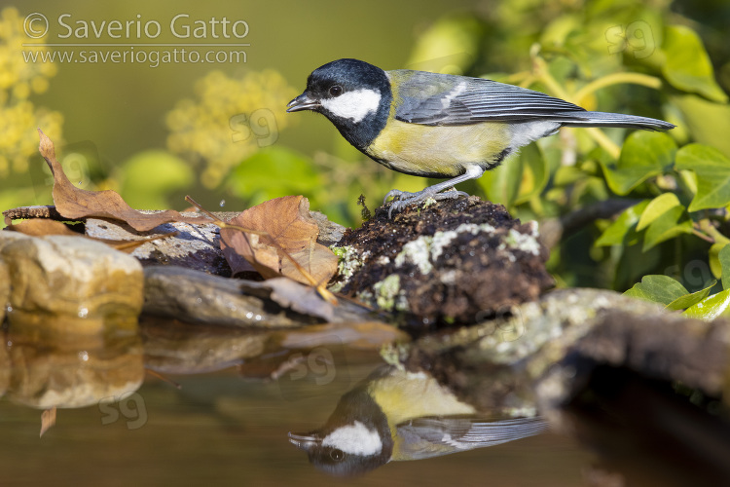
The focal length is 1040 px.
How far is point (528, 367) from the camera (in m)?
0.272
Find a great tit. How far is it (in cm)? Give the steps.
Position in the image: (439, 121)
Edge pixels: (287, 109), (673, 127)
Apparent span = √((673 − 287)² + (127 − 109)²) = 386 px
Actual span ≈ 15.3 cm
Depth = focal length × actual span / apparent span = 1040 × 15.3 / 386 = 41.2 cm
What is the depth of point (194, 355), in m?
0.289
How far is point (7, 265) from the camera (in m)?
0.301
